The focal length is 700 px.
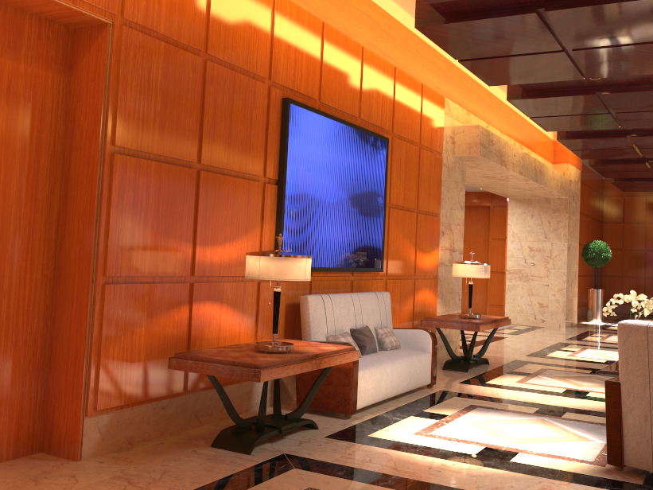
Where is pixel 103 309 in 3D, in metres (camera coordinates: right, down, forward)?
(-1.34, 0.38, 4.34)

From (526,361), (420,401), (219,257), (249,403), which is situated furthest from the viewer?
(526,361)

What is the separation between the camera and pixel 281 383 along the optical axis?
20.1 ft

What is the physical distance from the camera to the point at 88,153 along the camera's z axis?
14.3 ft

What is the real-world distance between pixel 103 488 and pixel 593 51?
5.40 metres

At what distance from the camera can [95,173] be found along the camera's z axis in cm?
431

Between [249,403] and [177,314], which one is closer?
[177,314]

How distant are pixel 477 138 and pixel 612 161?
5.10 meters

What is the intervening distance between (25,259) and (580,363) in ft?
24.1

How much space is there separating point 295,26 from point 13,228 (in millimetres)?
2989

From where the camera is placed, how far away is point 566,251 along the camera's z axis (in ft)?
48.5

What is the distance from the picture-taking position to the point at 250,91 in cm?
551

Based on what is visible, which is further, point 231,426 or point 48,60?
point 231,426

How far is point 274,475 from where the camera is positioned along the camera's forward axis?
4138 millimetres

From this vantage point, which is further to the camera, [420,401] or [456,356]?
[456,356]

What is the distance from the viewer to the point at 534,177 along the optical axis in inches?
481

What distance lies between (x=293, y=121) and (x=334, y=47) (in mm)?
1120

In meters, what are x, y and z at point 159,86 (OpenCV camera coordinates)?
(-1.10, -1.05, 4.65)

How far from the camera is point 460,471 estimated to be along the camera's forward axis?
4337mm

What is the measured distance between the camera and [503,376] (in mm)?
8007

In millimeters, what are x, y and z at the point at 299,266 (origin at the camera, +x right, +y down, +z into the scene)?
(-179, 145, 4732)

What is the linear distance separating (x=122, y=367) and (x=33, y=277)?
77cm

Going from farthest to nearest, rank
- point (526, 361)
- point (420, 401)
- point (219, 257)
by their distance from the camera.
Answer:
point (526, 361)
point (420, 401)
point (219, 257)
